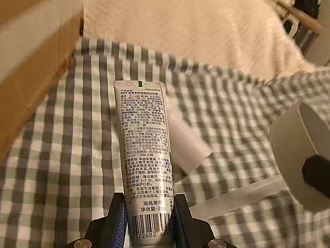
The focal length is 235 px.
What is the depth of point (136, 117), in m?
0.122
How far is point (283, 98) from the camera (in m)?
0.308
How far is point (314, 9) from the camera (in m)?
1.686
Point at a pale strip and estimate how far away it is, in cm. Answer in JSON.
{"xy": [241, 196], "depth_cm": 19.9}
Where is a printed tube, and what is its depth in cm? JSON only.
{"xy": [146, 155], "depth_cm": 11.3}
